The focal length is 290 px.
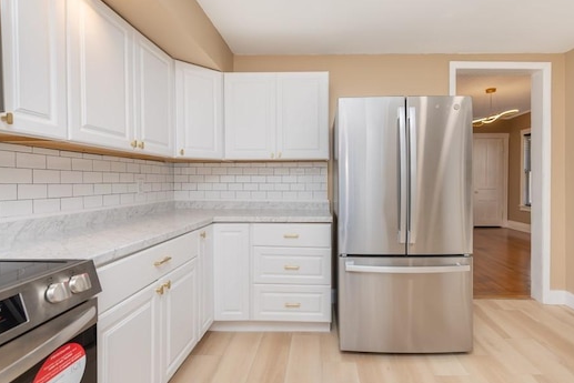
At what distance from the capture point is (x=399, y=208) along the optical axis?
184 centimetres

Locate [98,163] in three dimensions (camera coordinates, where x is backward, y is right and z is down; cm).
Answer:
(-197, -121, -18)

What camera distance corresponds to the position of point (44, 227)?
1.54 metres

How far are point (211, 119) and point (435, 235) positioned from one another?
197cm

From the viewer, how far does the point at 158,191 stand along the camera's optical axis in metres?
2.62

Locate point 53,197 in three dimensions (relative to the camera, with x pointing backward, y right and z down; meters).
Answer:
(-1.65, -1.23, 0.03)

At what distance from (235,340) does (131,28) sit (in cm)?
221

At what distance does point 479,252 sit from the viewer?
451 centimetres

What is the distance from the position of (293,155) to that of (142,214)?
1277mm

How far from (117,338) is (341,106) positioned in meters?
1.70

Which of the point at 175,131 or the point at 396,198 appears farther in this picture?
the point at 175,131

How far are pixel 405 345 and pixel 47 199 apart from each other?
7.51 feet

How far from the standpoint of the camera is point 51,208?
163 cm

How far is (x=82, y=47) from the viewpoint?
1.45 meters

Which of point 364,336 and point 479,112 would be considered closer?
point 364,336

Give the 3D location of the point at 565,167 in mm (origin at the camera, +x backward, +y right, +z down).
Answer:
(-2531, 2659, -234)

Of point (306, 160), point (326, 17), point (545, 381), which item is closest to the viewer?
point (545, 381)

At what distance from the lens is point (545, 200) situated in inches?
100

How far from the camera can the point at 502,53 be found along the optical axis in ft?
8.39

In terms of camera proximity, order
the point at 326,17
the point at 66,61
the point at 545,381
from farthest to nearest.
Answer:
1. the point at 326,17
2. the point at 545,381
3. the point at 66,61

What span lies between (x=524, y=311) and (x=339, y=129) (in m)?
2.39

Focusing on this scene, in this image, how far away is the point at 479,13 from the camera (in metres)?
1.97
